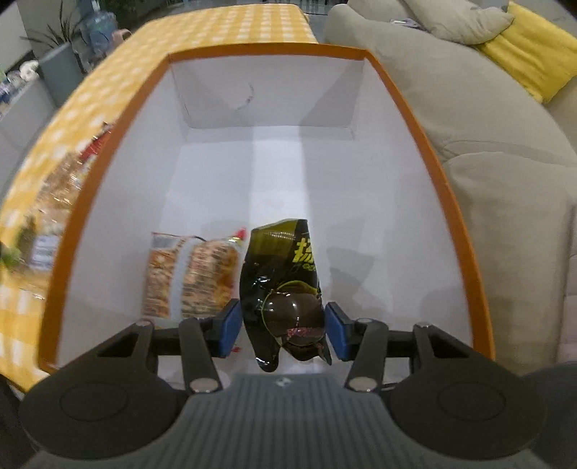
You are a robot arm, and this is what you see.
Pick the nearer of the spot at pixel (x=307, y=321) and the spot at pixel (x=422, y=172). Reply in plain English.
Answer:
The spot at pixel (x=307, y=321).
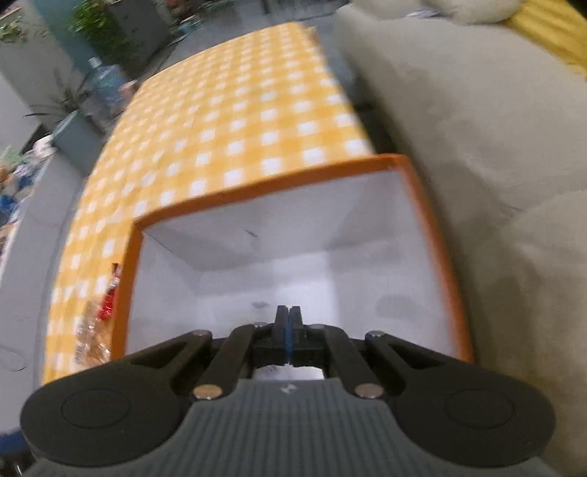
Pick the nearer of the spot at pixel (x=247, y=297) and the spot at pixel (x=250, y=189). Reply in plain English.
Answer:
The spot at pixel (x=250, y=189).
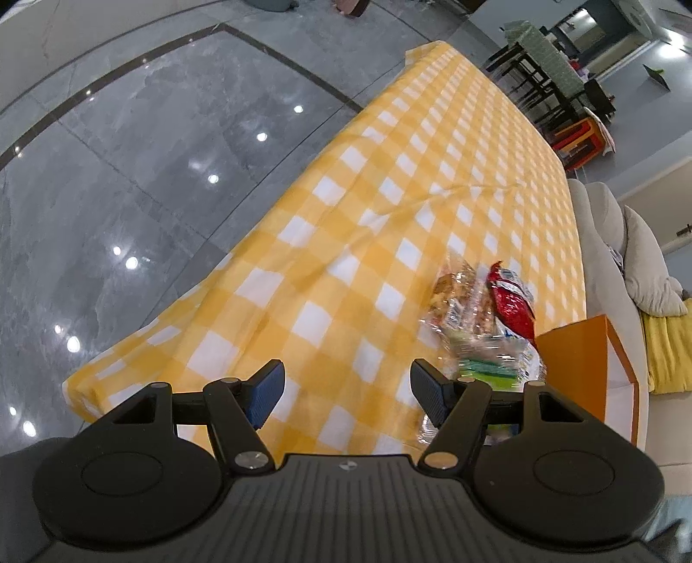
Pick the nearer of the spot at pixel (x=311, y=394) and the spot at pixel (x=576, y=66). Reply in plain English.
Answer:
The spot at pixel (x=311, y=394).
